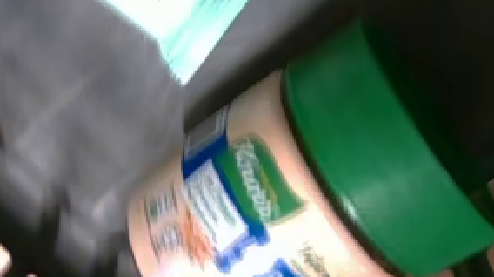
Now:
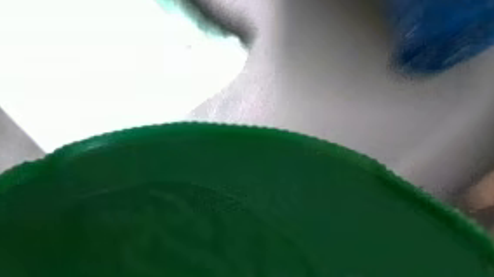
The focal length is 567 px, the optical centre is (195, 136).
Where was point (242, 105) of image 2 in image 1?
hidden
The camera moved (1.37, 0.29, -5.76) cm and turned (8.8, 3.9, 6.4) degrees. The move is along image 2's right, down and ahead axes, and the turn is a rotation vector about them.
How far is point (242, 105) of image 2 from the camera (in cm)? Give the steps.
In image 1: hidden, so can't triangulate
Depth by eye ≈ 23.7 cm
